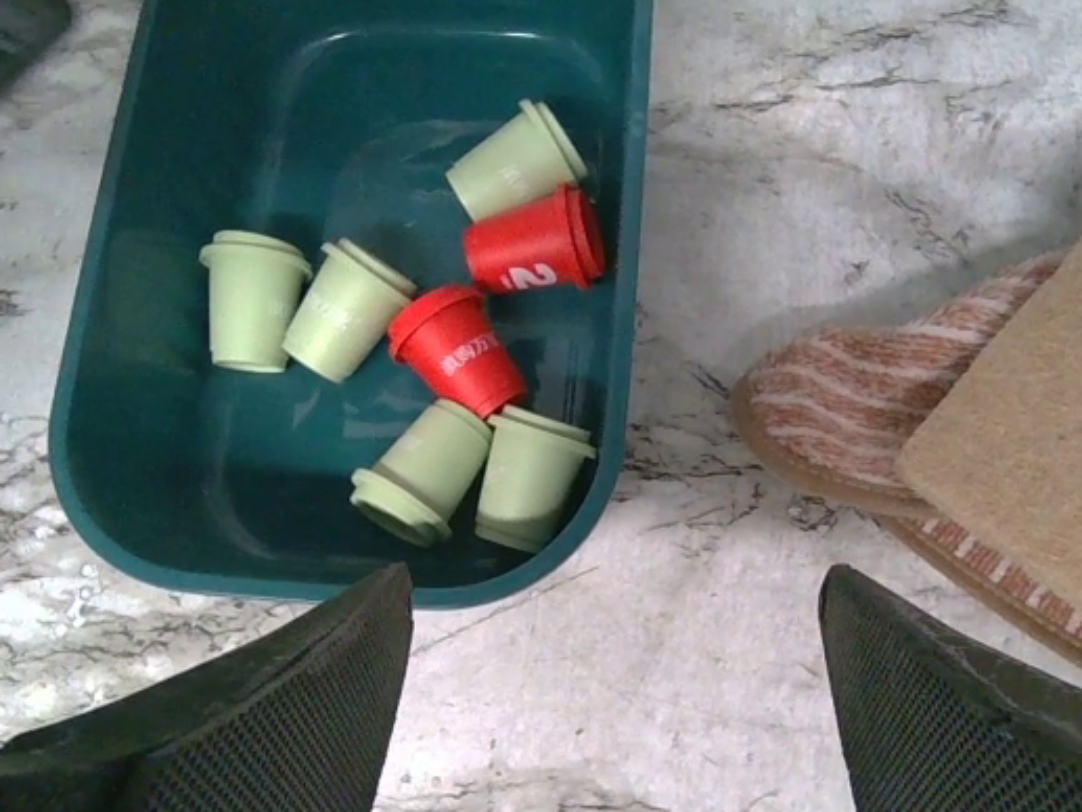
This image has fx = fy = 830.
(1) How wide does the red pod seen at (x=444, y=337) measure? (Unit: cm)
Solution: 2.8 cm
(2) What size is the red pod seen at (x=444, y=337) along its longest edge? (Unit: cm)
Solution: 4.4 cm
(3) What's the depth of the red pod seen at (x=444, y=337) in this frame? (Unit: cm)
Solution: 26.8 cm
